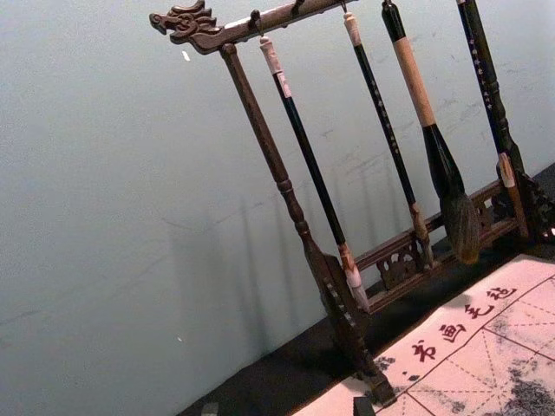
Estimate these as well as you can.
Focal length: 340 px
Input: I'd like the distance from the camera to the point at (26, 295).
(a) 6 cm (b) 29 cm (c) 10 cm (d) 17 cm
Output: (b)
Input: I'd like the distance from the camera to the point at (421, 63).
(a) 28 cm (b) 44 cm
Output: (b)
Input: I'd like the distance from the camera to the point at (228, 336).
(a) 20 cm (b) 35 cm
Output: (b)
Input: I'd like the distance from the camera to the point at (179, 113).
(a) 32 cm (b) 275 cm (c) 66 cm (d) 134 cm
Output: (a)
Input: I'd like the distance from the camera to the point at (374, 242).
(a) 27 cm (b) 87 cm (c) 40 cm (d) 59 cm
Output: (c)
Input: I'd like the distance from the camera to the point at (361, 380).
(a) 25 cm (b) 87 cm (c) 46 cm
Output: (a)
